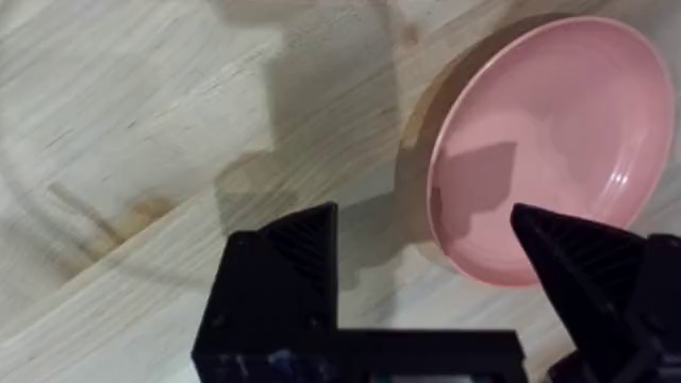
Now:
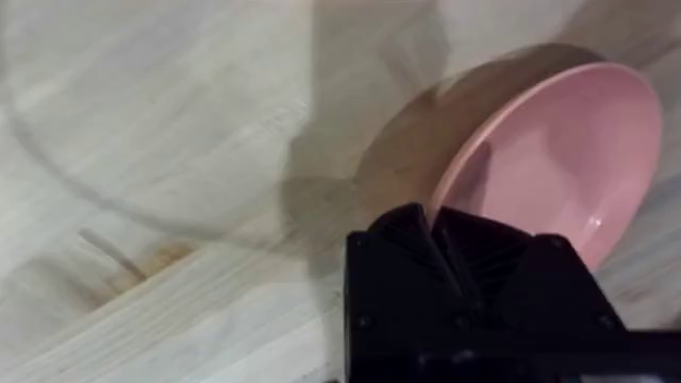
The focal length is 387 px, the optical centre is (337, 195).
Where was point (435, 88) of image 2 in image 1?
[415, 20]
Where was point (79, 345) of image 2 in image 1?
[50, 325]
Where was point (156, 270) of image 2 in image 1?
[136, 230]
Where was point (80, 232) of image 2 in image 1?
[50, 187]
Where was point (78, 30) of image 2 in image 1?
out of view
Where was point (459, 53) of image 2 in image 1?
out of view
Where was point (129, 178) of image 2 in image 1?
[102, 122]
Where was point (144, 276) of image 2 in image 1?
[121, 238]
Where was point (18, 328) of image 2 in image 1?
out of view
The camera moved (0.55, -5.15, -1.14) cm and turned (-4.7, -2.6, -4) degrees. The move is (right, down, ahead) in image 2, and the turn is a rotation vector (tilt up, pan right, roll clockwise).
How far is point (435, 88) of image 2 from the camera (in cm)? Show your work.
In image 1: (415, 20)
Lens distortion: small
With the camera's turn undone = (415, 20) rotated by (4.7, 2.6, 4) degrees = (451, -15)
Disparity in y = -15 - 88 = -103 px
Pixels from centre = -15 - 195 = -210 px
Depth = (focal length * move down - pixels from centre * move ahead) / disparity = (387 * (-5.15) - (-210) * (-1.14)) / (-103) = (-1993.05 - 239.4) / (-103) = -2232.45 / (-103) = 21.7 cm
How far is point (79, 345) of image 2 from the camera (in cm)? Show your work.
In image 1: (50, 325)
Lens distortion: small
With the camera's turn undone = (50, 325) rotated by (4.7, 2.6, 4) degrees = (75, 269)
Disparity in y = 269 - 345 = -76 px
Pixels from centre = 269 - 195 = 74 px
Depth = (focal length * move down - pixels from centre * move ahead) / disparity = (387 * (-5.15) - 74 * (-1.14)) / (-76) = (-1993.05 - (-84.36)) / (-76) = -1908.69 / (-76) = 25.1 cm
